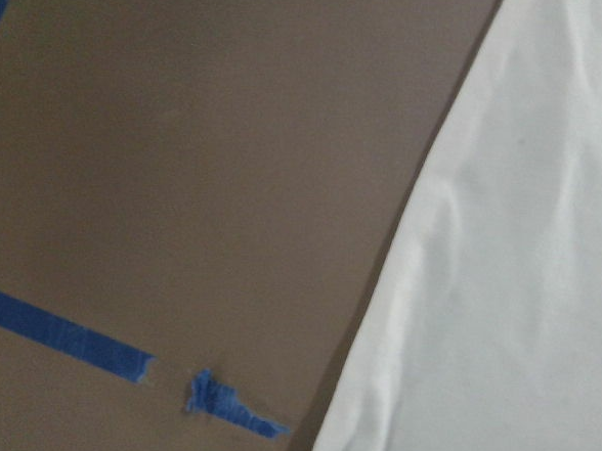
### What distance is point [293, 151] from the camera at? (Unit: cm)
roughly 15.6 centimeters

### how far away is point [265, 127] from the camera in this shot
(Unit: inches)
roughly 6.2 inches

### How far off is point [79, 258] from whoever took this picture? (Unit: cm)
roughly 15.4 centimeters

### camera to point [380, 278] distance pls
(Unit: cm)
roughly 15.5 centimeters

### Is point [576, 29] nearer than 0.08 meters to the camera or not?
no

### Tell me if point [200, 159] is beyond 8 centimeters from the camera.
yes

